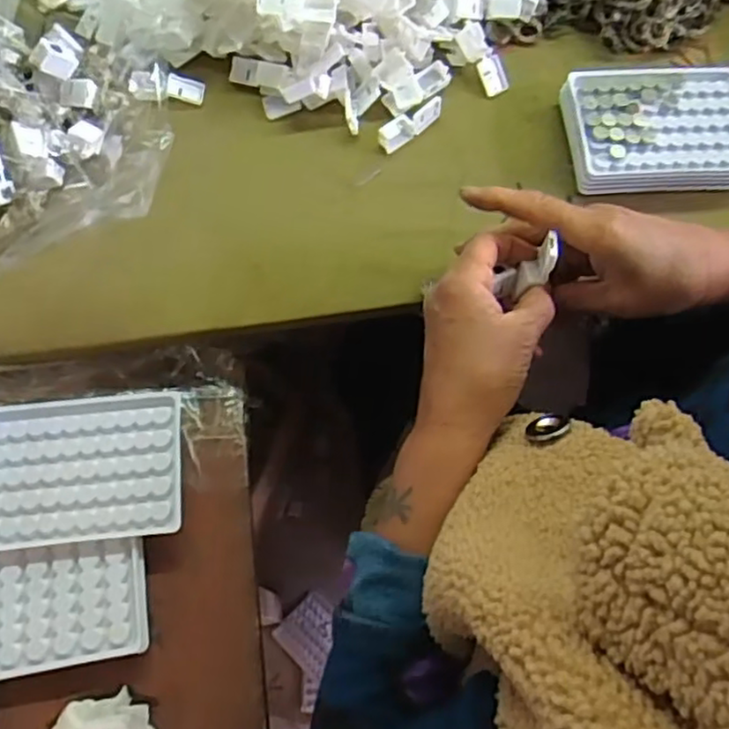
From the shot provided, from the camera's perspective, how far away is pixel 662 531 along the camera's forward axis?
188 millimetres

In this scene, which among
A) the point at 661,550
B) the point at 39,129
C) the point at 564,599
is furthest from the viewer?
the point at 39,129

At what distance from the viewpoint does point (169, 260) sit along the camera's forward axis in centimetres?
47.7

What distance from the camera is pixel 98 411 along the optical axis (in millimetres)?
465

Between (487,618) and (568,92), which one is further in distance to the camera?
(568,92)

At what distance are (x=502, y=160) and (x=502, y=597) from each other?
368 millimetres

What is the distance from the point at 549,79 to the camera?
0.54 m

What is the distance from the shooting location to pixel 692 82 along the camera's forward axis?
1.686 ft

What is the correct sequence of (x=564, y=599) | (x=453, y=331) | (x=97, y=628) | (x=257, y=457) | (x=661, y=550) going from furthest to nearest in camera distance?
(x=257, y=457)
(x=97, y=628)
(x=453, y=331)
(x=564, y=599)
(x=661, y=550)

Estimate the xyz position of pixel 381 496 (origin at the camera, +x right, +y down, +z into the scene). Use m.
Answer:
(0.014, 0.110, 0.579)

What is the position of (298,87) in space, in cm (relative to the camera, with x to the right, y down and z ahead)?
(-4.8, -20.1, 50.0)

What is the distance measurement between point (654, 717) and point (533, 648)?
0.135 feet

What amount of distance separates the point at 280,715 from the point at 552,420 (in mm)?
872

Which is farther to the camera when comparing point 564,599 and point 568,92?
point 568,92

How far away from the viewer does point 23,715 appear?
16.52 inches

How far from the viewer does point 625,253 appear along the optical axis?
15.24 inches

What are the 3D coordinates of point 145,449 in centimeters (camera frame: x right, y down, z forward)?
(-14.3, 5.5, 45.7)

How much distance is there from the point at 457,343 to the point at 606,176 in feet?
0.65

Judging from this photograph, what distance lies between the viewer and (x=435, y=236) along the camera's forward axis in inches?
19.38

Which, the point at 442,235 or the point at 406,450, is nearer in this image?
the point at 406,450

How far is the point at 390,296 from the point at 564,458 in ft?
0.60

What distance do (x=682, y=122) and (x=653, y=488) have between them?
39.8 centimetres

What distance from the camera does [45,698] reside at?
42.1 centimetres
